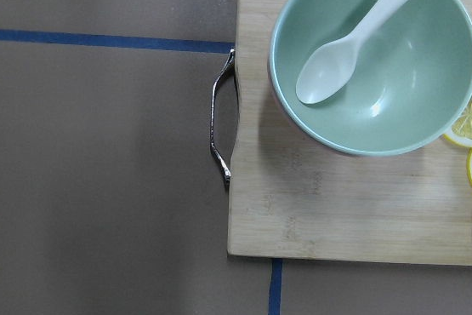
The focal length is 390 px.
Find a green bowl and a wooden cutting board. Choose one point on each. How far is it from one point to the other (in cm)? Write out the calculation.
Green bowl: pixel (410, 88), depth ≈ 29.7 cm
Wooden cutting board: pixel (308, 201), depth ≈ 32.7 cm
Difference in the image plane ≈ 11.3 cm
Depth difference = 32.7 - 29.7 = 3.0 cm
Straight-line distance = √(difference in the image plane² + depth difference²) = √(11.3² + 3.0²) = 11.7 cm
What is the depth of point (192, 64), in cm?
34.5
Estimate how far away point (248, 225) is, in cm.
32.6
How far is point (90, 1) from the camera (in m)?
0.349
